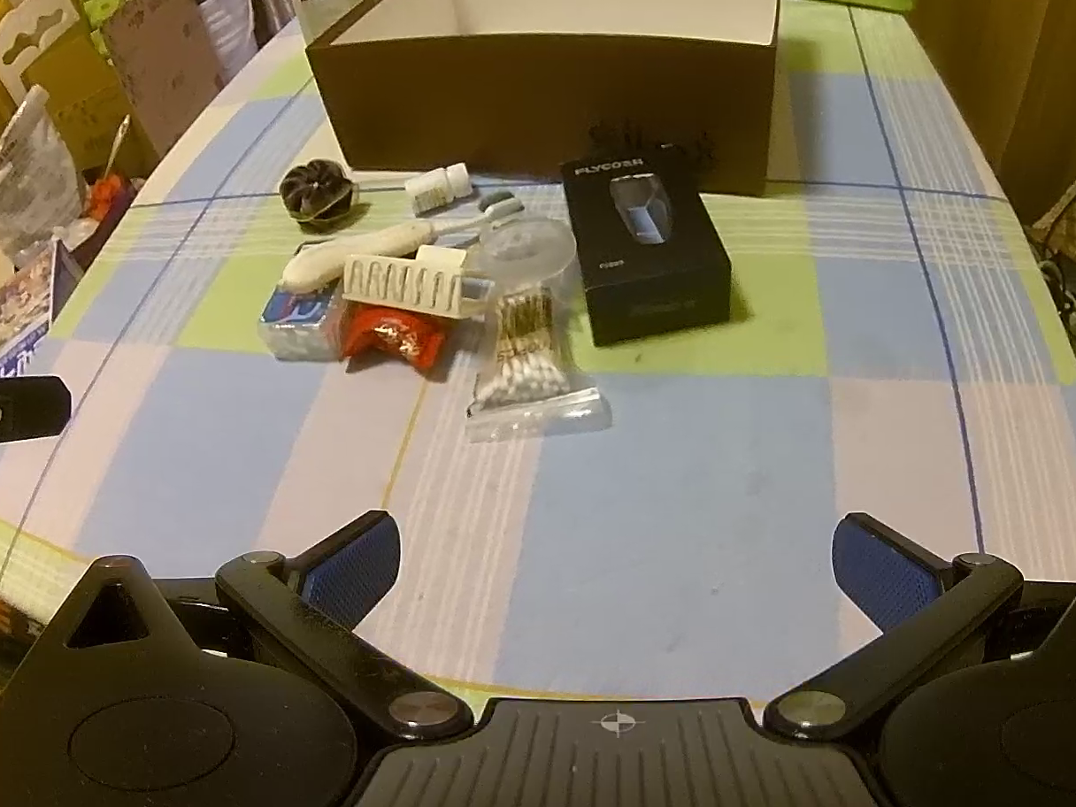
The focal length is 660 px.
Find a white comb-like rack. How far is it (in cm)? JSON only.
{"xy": [405, 281], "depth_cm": 36.0}
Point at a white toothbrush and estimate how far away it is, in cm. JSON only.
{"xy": [370, 247], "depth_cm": 39.2}
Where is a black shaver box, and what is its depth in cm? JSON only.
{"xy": [649, 252], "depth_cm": 35.7}
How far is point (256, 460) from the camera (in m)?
0.342
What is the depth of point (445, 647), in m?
0.274
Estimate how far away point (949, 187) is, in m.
0.445
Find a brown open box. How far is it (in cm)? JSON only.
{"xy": [547, 102], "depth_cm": 42.4}
